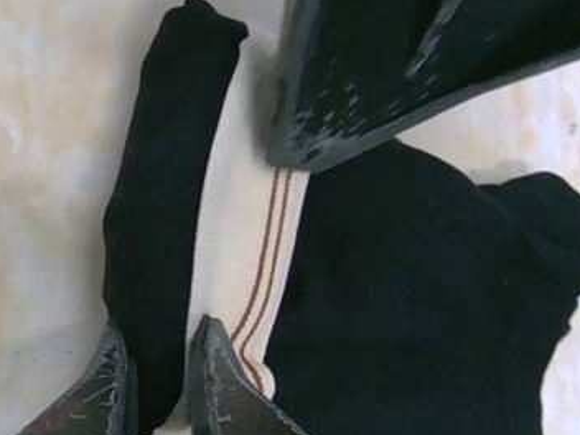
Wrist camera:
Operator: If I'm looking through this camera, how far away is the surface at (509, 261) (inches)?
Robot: 9.7 inches
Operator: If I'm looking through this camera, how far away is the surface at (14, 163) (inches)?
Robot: 5.4 inches
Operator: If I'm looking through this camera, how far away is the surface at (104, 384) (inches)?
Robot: 4.0 inches
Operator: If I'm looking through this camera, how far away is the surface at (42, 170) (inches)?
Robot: 5.5 inches
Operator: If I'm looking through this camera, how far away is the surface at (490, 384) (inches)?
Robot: 9.6 inches
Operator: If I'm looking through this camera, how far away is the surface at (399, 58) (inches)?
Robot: 5.1 inches
